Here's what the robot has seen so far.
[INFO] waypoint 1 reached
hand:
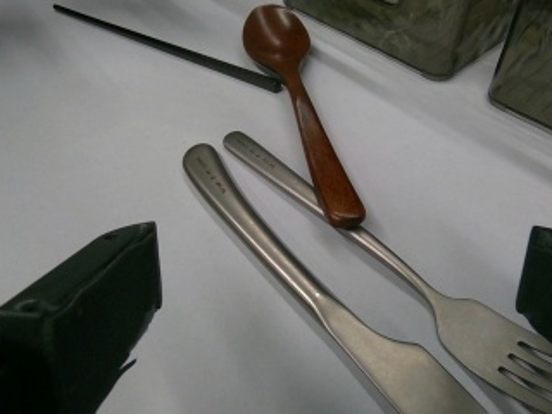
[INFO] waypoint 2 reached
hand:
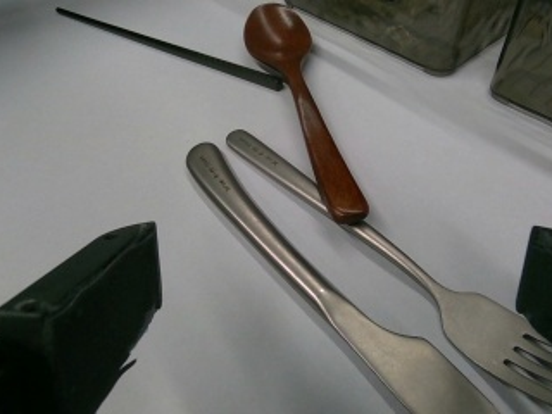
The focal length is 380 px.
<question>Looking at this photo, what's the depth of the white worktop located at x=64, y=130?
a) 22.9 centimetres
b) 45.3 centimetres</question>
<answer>a)</answer>
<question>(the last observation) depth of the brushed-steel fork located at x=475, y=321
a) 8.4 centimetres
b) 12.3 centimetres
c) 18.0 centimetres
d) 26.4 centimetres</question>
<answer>b)</answer>
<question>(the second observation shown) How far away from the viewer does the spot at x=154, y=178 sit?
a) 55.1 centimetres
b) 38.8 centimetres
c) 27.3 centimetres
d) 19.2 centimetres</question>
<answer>d)</answer>
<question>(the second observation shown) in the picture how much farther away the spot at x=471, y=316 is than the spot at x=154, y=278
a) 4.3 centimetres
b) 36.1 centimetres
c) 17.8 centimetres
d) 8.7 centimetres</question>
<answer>a)</answer>
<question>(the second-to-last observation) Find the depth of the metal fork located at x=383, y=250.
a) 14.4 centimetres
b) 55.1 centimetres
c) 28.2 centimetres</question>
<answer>a)</answer>
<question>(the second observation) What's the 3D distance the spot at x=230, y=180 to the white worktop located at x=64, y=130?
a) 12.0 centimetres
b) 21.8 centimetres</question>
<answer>a)</answer>
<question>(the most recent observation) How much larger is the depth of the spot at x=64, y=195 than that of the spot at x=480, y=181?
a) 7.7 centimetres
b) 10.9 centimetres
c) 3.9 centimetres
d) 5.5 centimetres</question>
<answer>c)</answer>
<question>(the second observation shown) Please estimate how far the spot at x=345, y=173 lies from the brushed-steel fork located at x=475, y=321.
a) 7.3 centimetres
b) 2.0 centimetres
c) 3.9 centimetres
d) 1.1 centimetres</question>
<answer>a)</answer>
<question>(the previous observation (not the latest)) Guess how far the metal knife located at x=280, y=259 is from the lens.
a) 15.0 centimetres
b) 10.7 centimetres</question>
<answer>a)</answer>
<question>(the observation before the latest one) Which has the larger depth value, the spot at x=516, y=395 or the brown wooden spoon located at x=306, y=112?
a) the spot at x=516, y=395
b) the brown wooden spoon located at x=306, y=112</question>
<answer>b)</answer>
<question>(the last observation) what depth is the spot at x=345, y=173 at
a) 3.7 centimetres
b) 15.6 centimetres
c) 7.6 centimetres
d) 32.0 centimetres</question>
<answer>b)</answer>
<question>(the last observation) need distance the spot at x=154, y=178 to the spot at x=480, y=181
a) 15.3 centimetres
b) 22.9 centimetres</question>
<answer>a)</answer>
